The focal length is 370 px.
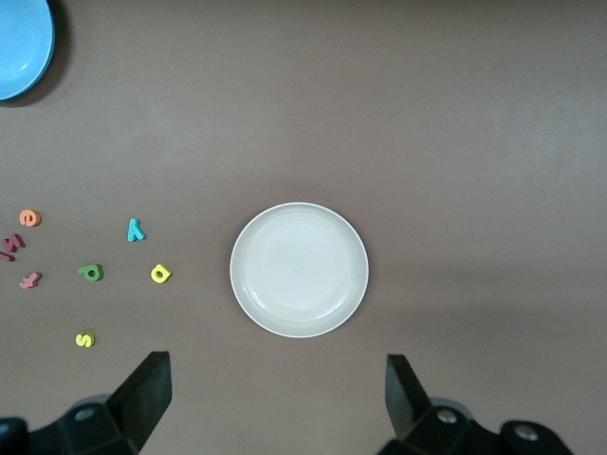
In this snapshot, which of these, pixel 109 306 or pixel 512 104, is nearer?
pixel 512 104

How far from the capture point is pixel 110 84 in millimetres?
529

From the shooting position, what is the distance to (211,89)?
1.718 ft

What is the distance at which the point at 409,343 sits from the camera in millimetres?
557

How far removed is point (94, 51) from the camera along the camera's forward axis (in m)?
0.525

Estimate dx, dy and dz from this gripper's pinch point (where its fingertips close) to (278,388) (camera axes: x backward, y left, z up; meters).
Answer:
(-0.411, 0.032, -0.191)

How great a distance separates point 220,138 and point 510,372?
56.0 centimetres

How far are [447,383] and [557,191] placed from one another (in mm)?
327

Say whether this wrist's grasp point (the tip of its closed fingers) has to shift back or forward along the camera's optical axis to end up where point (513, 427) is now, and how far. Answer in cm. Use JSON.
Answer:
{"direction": "back", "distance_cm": 6.5}

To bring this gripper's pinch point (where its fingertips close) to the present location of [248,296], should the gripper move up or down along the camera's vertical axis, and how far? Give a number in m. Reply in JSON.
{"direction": "down", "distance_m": 0.040}

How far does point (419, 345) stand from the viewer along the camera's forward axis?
0.557 metres

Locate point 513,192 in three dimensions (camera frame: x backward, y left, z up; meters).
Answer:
(-0.524, -0.299, 0.052)

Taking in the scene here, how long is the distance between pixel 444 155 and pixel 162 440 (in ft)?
2.061

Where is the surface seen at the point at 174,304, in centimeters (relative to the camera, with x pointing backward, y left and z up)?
(-56.6, 20.2, -11.7)

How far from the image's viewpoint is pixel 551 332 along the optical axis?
21.51 inches

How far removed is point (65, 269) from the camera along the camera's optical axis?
0.565m

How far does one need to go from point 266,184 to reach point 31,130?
36.0 cm

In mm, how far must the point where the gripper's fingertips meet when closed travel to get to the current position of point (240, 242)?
371

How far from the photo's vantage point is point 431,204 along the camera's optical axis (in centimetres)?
53.1

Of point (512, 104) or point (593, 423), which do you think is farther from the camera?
point (593, 423)

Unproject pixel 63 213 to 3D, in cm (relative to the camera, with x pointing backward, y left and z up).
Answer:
(-55.4, 37.0, 2.3)

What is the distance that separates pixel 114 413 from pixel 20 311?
614mm

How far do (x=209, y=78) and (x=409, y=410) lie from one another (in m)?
0.519

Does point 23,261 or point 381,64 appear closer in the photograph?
point 381,64

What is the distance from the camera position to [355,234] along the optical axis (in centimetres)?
52.2
